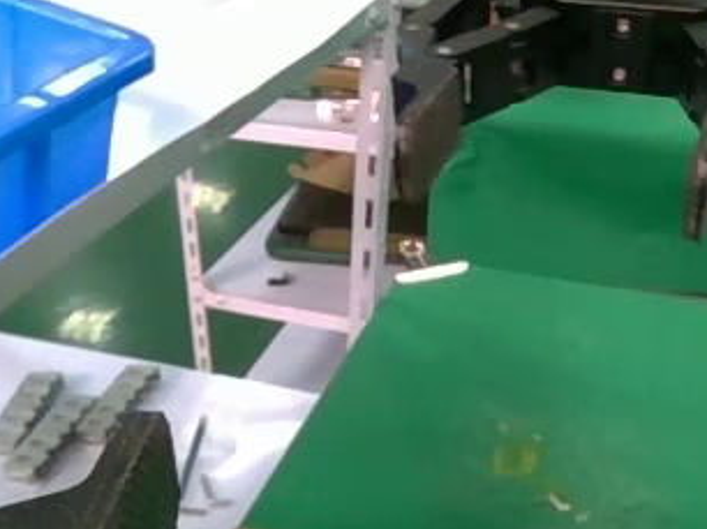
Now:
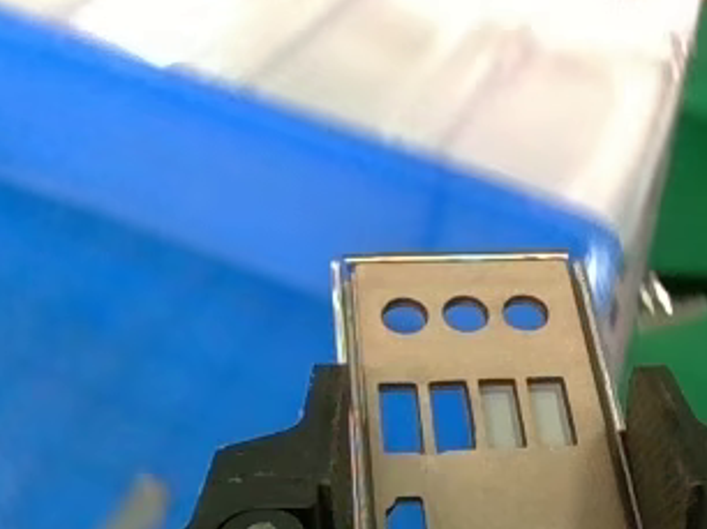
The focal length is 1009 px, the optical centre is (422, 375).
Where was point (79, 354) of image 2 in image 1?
out of view
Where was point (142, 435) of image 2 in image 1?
out of view
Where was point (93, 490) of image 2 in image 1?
out of view
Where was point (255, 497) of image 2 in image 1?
on the gripper
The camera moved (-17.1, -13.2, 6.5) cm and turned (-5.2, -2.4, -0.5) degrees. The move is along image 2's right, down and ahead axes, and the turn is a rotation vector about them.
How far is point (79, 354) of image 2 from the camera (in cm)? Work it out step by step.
In image 1: out of view, so can't triangulate
Depth ≈ 34.7 cm
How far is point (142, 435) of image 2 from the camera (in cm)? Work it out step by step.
In image 1: out of view, so can't triangulate
Depth ≈ 32.5 cm
